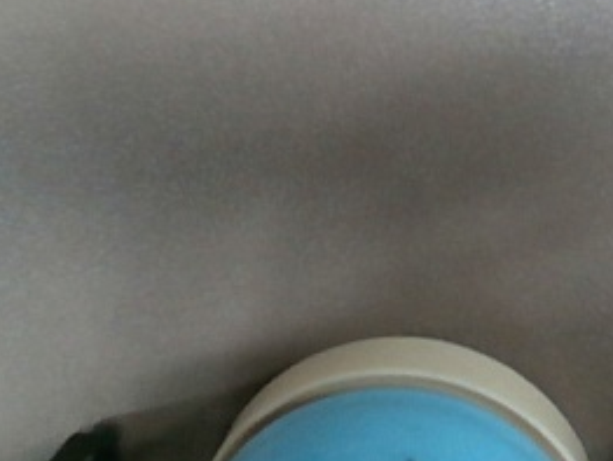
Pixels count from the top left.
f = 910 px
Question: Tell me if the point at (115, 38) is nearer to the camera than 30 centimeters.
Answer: yes

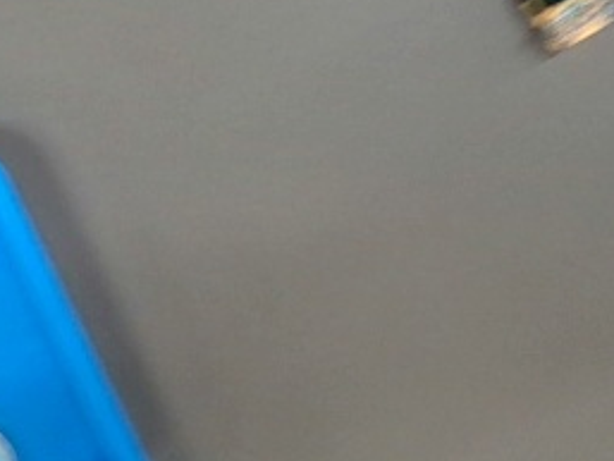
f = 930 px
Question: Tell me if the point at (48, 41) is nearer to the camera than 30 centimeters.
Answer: no

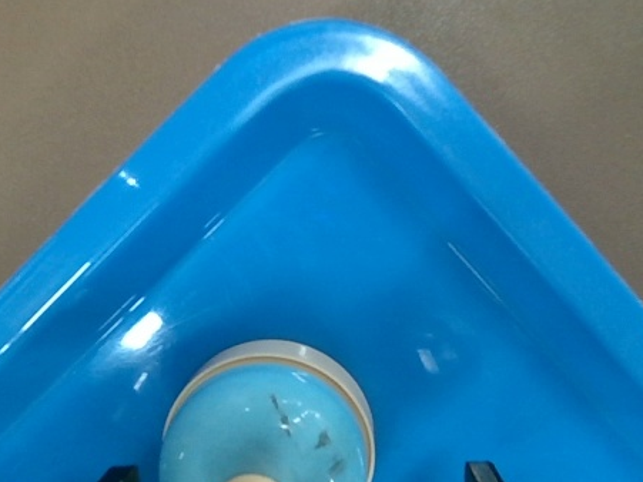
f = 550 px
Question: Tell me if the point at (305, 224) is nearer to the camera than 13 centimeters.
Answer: no

